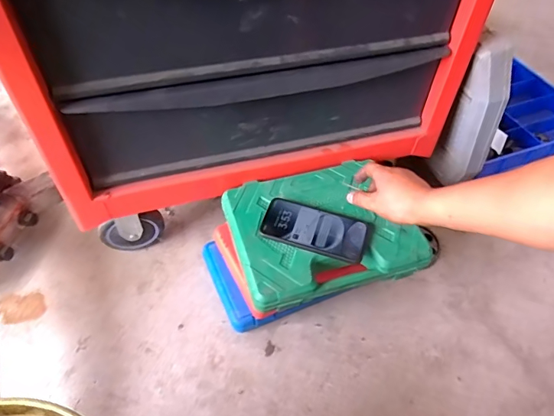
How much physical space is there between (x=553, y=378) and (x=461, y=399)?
185 millimetres

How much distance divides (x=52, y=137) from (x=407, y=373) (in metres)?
0.676

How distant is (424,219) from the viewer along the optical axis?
1.795 ft

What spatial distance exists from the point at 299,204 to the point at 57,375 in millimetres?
513

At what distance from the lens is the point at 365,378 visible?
733 mm

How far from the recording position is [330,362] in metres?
0.751

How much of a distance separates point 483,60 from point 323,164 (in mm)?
312

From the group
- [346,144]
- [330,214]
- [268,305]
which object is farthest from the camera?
[346,144]

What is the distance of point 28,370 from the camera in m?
0.744

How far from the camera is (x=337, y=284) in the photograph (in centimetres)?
64.8

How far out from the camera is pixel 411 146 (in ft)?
2.678

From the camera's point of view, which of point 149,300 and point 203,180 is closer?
point 203,180

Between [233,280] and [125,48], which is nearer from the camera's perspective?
[125,48]

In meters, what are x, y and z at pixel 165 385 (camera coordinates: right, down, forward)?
(-0.188, 0.300, 0.720)

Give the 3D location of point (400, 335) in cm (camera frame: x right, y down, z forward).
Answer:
(22.9, 23.6, 78.9)

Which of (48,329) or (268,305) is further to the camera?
(48,329)

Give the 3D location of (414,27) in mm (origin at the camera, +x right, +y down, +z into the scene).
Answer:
(211, -278, 654)

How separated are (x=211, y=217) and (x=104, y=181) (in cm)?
31.1

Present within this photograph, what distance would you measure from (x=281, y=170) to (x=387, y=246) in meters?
0.229

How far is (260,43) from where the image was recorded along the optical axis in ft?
1.994

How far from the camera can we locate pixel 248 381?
0.725m

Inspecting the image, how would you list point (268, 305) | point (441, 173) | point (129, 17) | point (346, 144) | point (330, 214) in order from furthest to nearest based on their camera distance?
1. point (441, 173)
2. point (346, 144)
3. point (330, 214)
4. point (268, 305)
5. point (129, 17)

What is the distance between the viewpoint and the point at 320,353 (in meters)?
0.761
